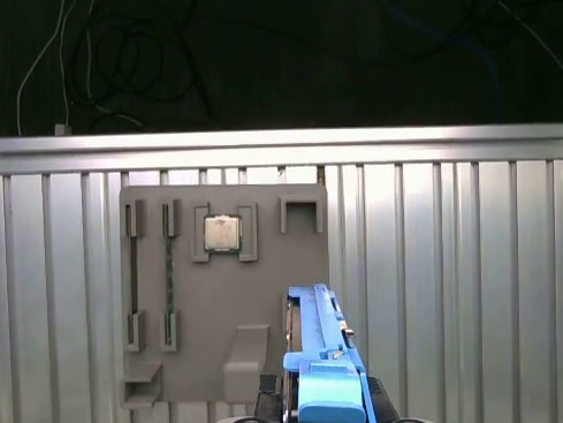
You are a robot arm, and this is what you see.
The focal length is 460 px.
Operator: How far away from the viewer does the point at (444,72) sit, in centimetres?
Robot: ~129.4 centimetres
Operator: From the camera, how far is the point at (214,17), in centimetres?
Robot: ~129.0 centimetres
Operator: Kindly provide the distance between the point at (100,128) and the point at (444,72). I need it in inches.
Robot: ~39.1 inches
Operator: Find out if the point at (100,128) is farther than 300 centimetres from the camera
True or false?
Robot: False
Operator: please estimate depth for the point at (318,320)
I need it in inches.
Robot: ~7.5 inches
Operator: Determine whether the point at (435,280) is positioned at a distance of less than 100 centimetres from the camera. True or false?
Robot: True
